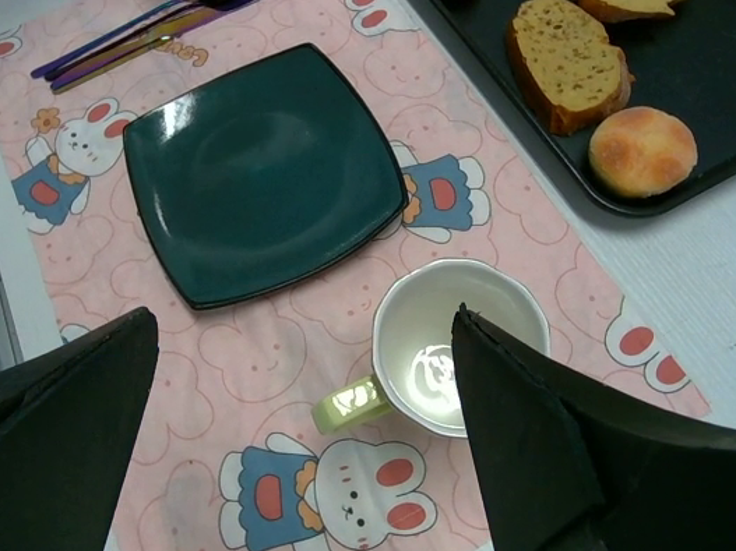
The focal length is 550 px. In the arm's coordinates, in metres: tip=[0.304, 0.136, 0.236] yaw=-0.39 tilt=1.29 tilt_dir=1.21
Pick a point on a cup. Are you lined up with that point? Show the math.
Cup: pixel (412, 382)
Spot straight below the gripper: (339, 395)
Error right in the picture ~ 0.036 m
Error up in the picture ~ 0.008 m
Picture right, in the arm's axes = (cos(yaw), sin(yaw)) = (cos(-0.39), sin(-0.39)) = (0.925, -0.380)
Picture up, in the arm's axes = (-sin(yaw), cos(yaw)) = (0.380, 0.925)
Move = error right * picture right + error up * picture up = 0.036 * (0.925, -0.380) + 0.008 * (0.380, 0.925) = (0.036, -0.006) m
Target = tip + move = (0.304, 0.136) + (0.036, -0.006) = (0.340, 0.130) m
Distance to move = sqrt(0.036**2 + (-0.006)**2) = 0.036 m
Lined up (within 0.02 m)? 0.036 >= 0.02, so no
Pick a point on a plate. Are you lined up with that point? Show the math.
Plate: pixel (266, 176)
Spot straight below the gripper: (339, 395)
Error right in the picture ~ -0.060 m
Error up in the picture ~ 0.173 m
Picture right, in the arm's axes = (cos(yaw), sin(yaw)) = (cos(-0.39), sin(-0.39)) = (0.925, -0.380)
Picture up, in the arm's axes = (-sin(yaw), cos(yaw)) = (0.380, 0.925)
Move = error right * picture right + error up * picture up = -0.060 * (0.925, -0.380) + 0.173 * (0.380, 0.925) = (0.010, 0.183) m
Target = tip + move = (0.304, 0.136) + (0.010, 0.183) = (0.314, 0.319) m
Distance to move = sqrt(0.010**2 + 0.183**2) = 0.183 m
Lined up (within 0.02 m)? 0.183 >= 0.02, so no
